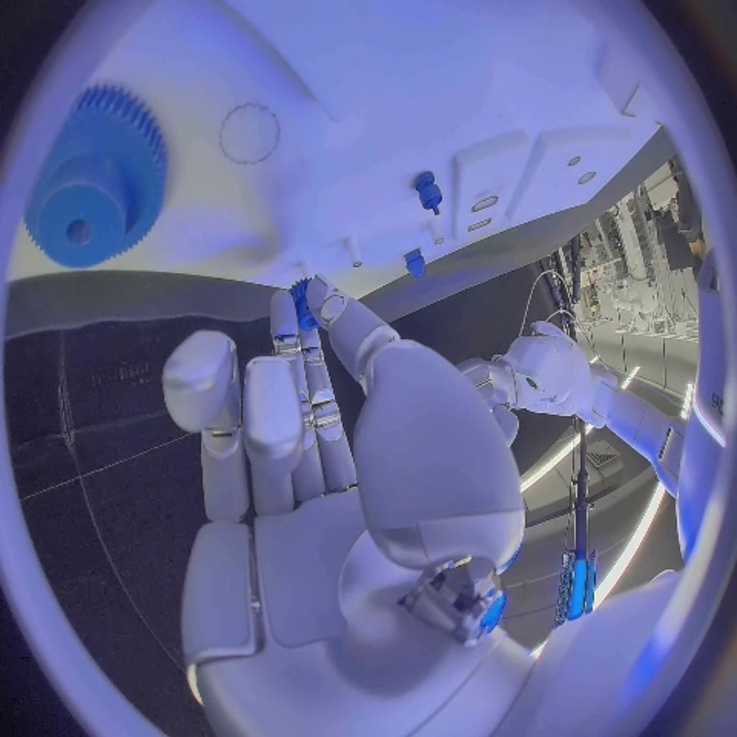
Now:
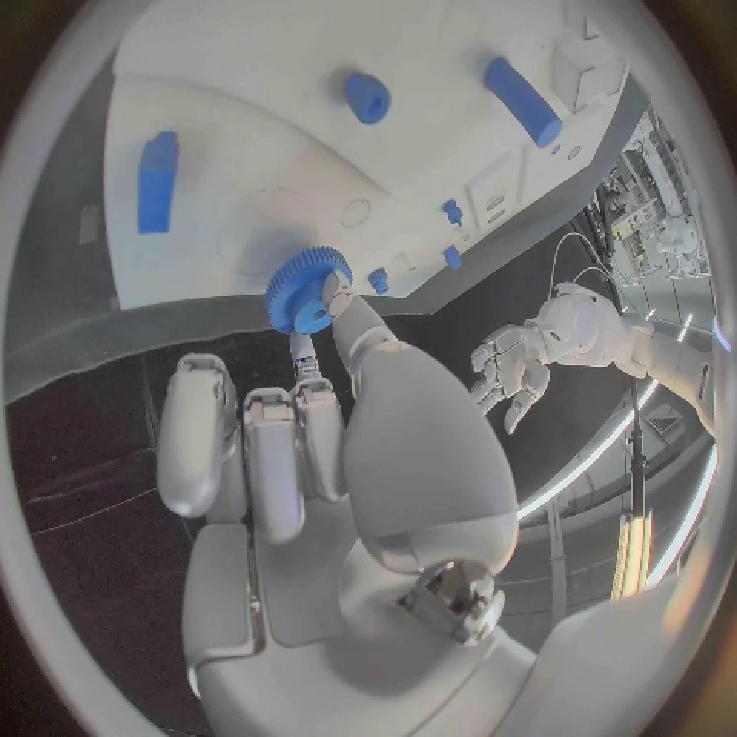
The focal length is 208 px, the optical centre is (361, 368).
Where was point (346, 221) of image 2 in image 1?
[243, 154]
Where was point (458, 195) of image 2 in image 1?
[440, 169]
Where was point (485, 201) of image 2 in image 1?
[474, 197]
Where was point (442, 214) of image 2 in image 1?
[413, 193]
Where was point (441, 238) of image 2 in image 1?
[406, 232]
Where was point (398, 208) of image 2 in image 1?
[342, 153]
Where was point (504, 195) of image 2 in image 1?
[497, 197]
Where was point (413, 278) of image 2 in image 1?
[363, 280]
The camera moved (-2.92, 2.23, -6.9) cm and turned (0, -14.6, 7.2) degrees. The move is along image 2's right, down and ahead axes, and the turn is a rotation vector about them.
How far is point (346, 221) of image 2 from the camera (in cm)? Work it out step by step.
Match in image 1: (243, 154)
Lens distortion: too large to triangulate
Depth by eye: about 14.1 cm
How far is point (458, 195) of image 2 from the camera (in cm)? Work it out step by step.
Match in image 1: (440, 169)
Lens distortion: too large to triangulate
Depth by eye: about 16.1 cm
